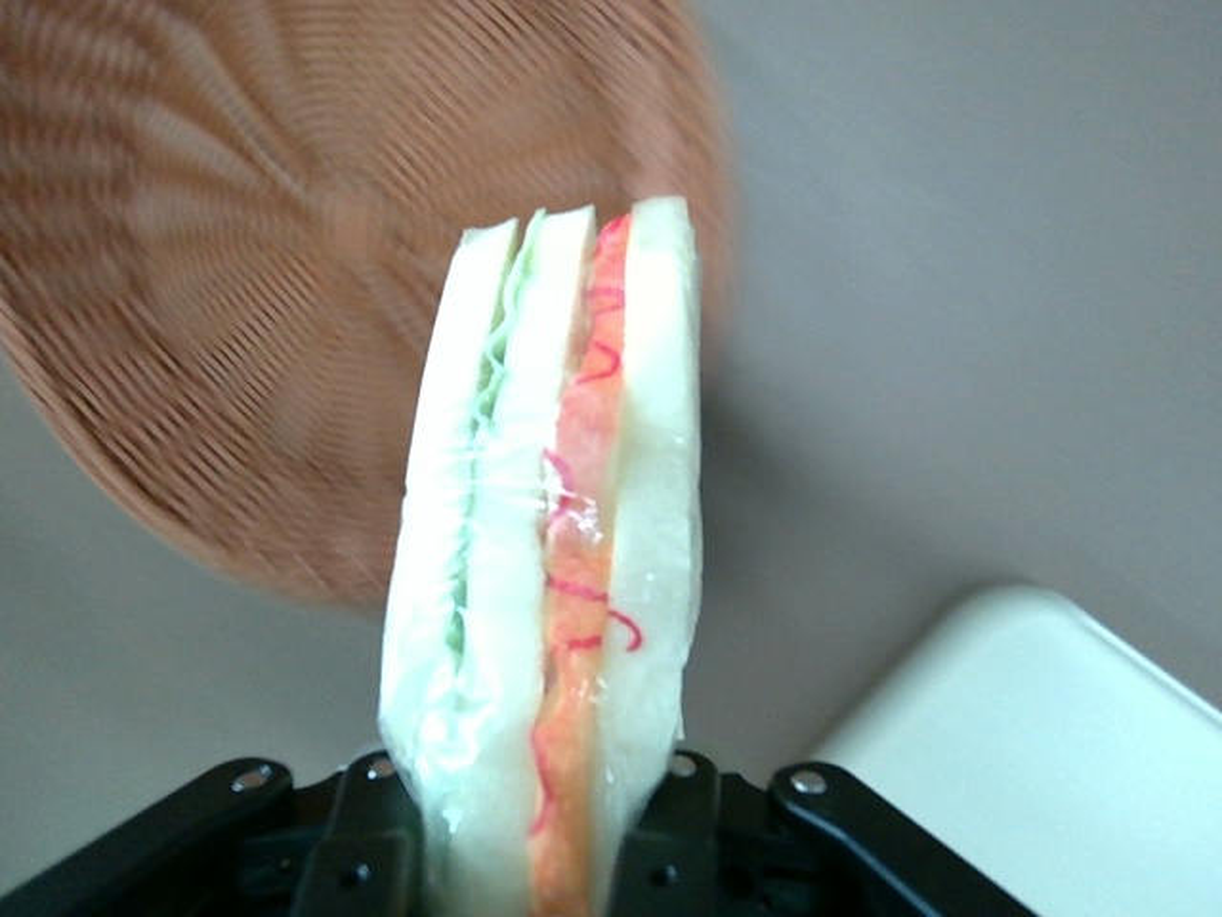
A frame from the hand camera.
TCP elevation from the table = 162 millimeters
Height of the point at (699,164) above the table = 53 millimeters
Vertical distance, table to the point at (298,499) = 23 millimeters
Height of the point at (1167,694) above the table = 0 millimeters
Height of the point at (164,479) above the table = 40 millimeters
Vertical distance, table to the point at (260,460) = 18 millimeters
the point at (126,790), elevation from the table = 0 millimeters
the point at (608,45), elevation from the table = 27 millimeters
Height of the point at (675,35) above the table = 49 millimeters
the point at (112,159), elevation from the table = 17 millimeters
